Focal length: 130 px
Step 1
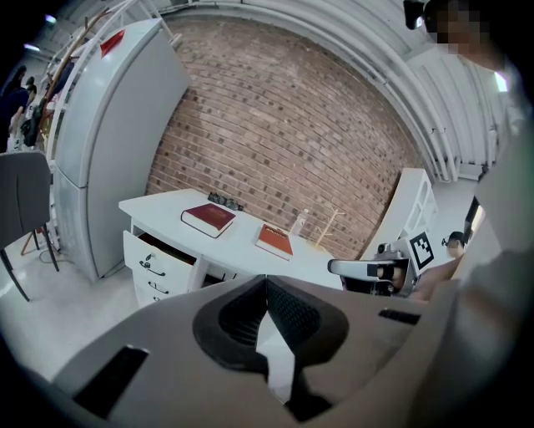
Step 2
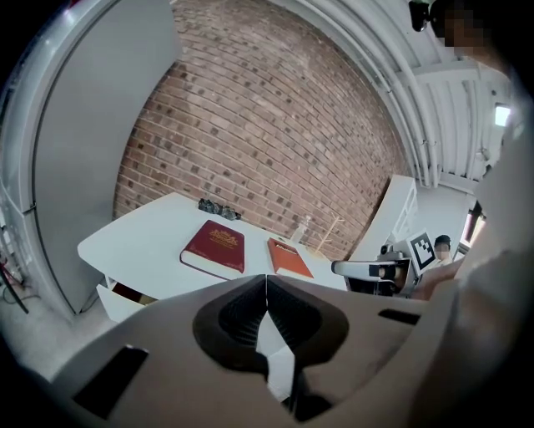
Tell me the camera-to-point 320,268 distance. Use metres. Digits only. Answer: 0.697
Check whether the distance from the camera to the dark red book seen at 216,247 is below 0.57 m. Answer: Yes
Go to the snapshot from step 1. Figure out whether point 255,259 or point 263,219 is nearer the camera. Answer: point 255,259
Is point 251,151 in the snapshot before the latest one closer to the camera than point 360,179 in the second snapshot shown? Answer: Yes
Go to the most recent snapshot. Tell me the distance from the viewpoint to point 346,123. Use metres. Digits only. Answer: 0.784
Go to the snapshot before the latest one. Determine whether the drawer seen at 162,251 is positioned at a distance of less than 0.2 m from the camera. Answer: No
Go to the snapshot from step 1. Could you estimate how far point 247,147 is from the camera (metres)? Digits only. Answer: 0.830
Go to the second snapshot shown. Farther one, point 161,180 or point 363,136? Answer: point 363,136
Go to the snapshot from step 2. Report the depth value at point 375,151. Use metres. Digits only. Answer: 0.967
